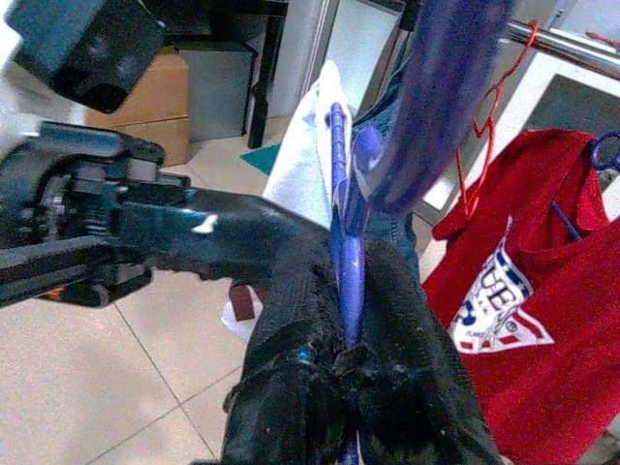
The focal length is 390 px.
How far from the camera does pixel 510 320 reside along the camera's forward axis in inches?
19.42

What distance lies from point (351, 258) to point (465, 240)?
0.60 m

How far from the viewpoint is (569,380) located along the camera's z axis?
17.17 inches

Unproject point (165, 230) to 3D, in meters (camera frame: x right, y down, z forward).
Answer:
(-0.046, 0.001, 0.123)

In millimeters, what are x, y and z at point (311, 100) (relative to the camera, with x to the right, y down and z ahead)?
(0, -49, 152)

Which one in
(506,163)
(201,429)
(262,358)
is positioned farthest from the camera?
(201,429)

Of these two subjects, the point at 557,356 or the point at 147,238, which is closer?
the point at 147,238

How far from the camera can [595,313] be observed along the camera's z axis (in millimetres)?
402

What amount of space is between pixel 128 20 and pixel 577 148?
0.50 meters

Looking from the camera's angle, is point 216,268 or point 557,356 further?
point 557,356

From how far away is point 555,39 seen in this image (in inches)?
16.67

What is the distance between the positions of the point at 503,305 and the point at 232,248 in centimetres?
49.9

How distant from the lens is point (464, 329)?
0.58 metres

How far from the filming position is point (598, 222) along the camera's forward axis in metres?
0.45

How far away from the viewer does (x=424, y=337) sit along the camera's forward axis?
0.202 feet

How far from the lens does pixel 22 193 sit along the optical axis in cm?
12.1
